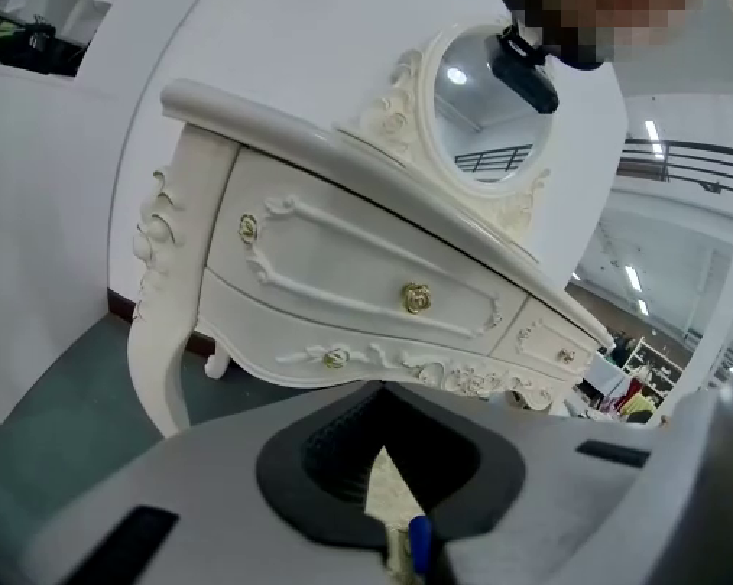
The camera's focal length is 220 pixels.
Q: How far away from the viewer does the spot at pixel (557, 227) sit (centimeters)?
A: 69.5 centimeters
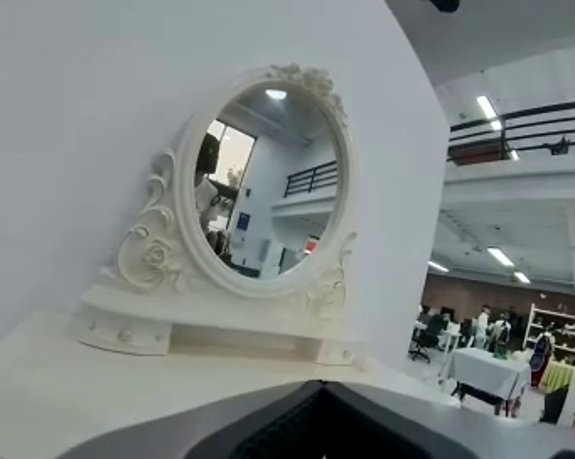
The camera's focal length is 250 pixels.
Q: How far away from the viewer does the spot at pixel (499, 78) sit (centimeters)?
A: 312.5 centimeters
